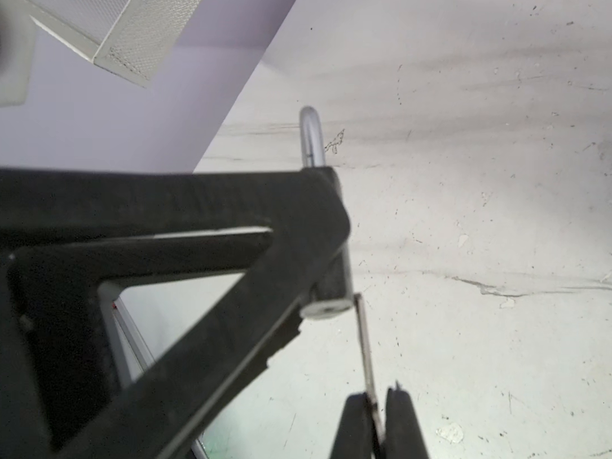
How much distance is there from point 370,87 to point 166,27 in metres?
0.19

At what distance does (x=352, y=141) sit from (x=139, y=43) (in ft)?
0.64

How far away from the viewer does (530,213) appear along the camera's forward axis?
260 mm

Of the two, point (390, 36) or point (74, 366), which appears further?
point (390, 36)

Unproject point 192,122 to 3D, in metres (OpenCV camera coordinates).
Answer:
(-0.145, -0.136, 0.529)

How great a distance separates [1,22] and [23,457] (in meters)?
0.11

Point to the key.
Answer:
(364, 347)

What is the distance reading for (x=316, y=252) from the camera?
0.249 ft

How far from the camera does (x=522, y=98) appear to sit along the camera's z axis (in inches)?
11.01

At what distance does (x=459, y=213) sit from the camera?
294mm

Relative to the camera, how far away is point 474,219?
285mm

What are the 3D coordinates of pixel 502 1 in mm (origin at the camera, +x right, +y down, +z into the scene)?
(179, -196, 307)

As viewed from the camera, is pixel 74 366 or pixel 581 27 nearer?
pixel 74 366

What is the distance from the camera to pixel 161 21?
1.063 ft

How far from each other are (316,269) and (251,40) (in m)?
0.51

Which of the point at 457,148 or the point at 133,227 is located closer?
the point at 133,227

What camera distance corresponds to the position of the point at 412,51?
1.166ft

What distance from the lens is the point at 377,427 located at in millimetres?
85
